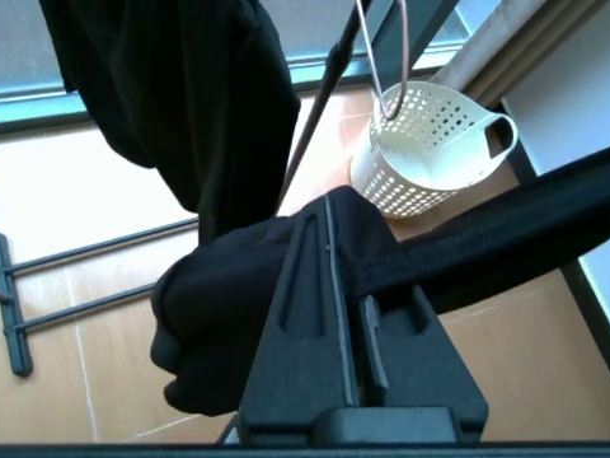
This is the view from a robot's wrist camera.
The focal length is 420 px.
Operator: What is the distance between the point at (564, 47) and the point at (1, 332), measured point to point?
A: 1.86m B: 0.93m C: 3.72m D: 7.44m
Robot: A
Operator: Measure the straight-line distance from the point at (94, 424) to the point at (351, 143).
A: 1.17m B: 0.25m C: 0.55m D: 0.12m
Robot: A
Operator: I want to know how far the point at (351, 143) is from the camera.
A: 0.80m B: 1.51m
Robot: B
